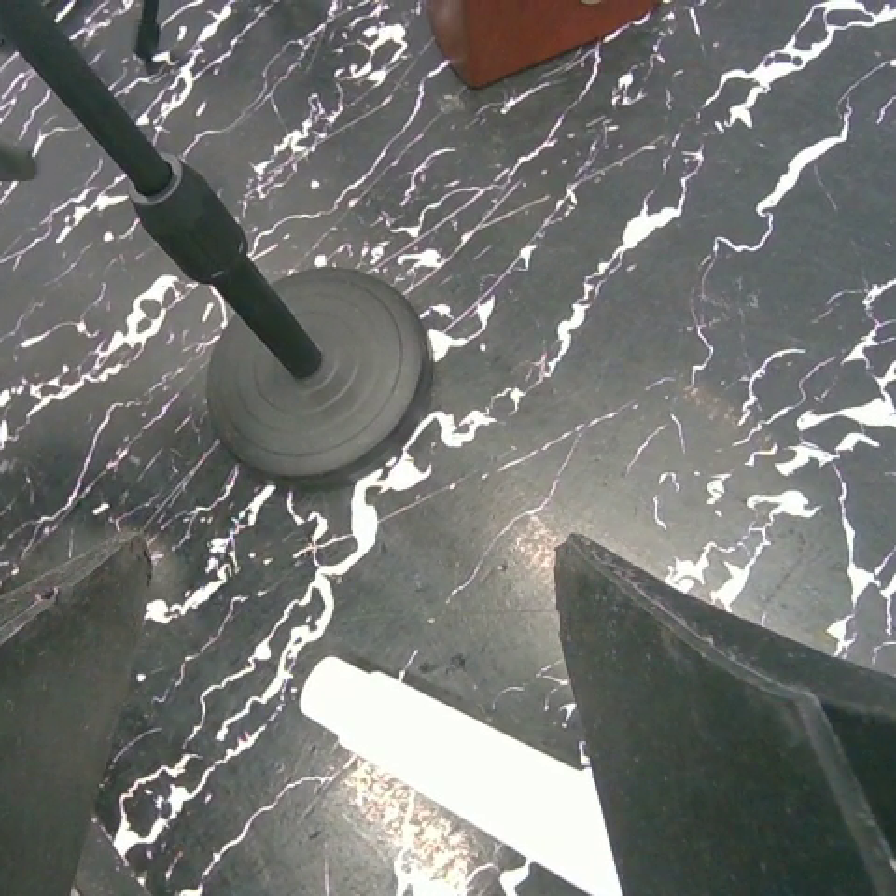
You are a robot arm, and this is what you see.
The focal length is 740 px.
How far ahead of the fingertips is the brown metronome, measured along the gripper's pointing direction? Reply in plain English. Ignoring sideways offset, the brown metronome is ahead of the fingertips along the gripper's pointing direction by 0.304 m.
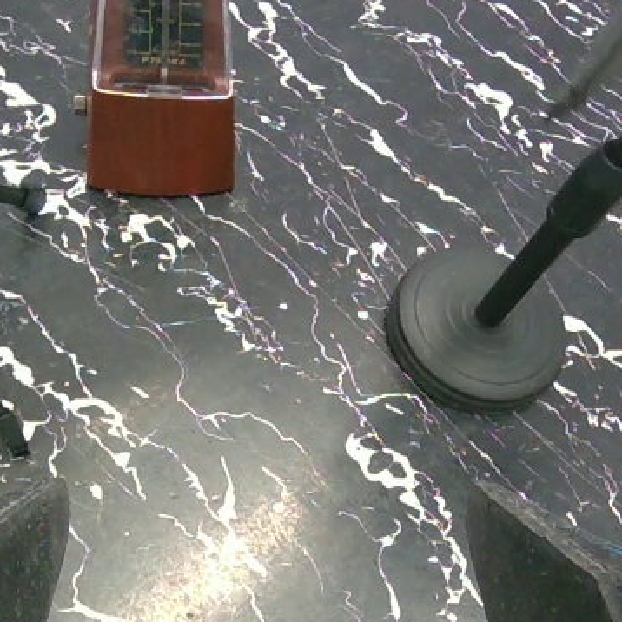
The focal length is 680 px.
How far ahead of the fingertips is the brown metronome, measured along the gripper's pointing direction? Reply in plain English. Ignoring sideways offset, the brown metronome is ahead of the fingertips along the gripper's pointing direction by 0.295 m.
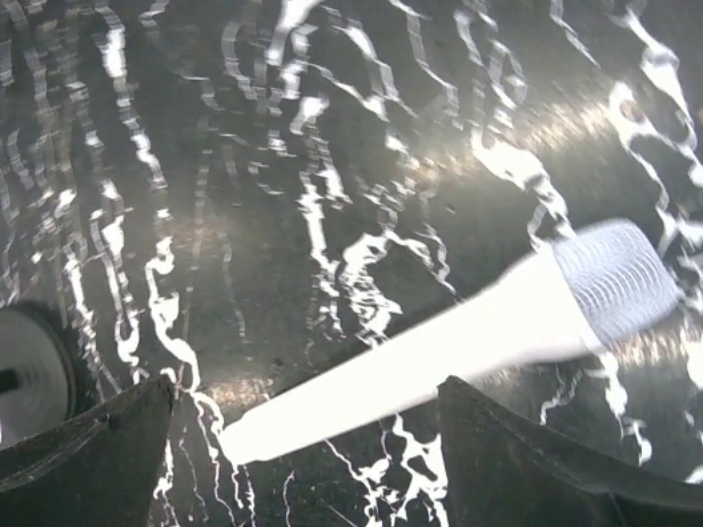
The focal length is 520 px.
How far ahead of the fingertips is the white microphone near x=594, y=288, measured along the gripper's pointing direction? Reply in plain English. Ignoring sideways offset, the white microphone is ahead of the fingertips along the gripper's pointing direction by 0.049 m.
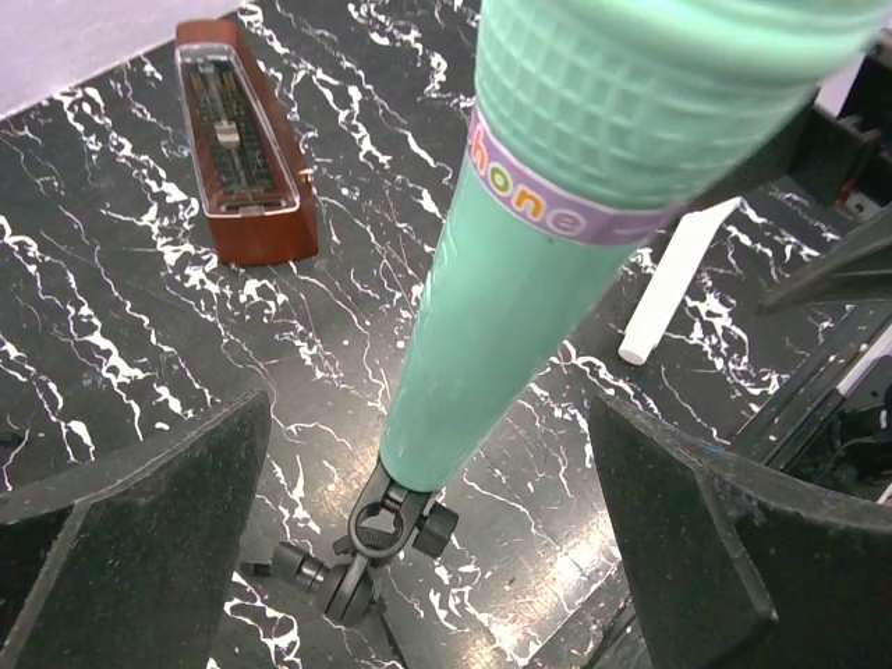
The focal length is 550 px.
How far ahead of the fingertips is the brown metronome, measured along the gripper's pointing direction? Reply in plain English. Ignoring sideways offset, the brown metronome is ahead of the fingertips along the gripper's pointing direction by 0.298 m.
